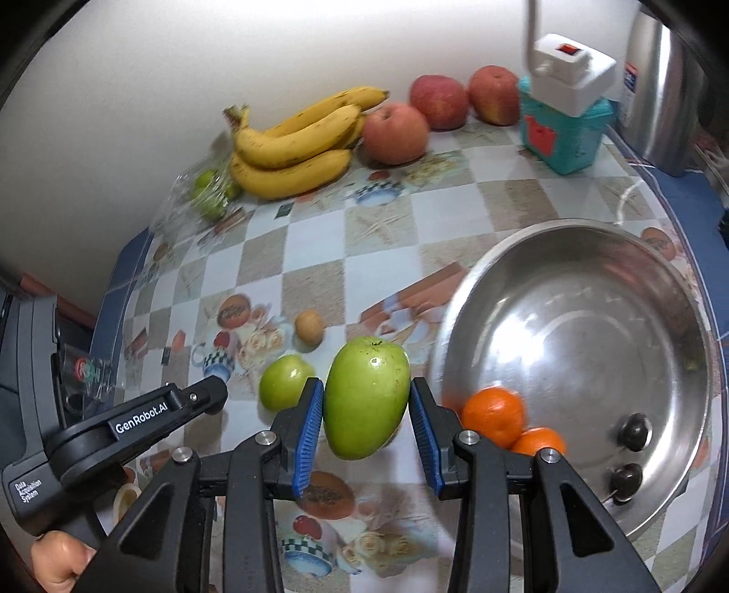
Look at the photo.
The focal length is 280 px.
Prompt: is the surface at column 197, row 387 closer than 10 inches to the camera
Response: Yes.

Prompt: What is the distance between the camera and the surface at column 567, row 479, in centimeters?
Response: Looks like 5.2 centimeters.

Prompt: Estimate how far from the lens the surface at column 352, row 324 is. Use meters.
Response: 0.225 meters from the camera.

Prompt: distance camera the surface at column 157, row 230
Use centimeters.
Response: 36.0 centimeters, roughly.

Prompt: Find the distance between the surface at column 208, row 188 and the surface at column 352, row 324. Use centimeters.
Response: Roughly 31.0 centimeters in a straight line.

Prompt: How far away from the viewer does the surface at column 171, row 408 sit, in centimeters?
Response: Maybe 11.2 centimeters.

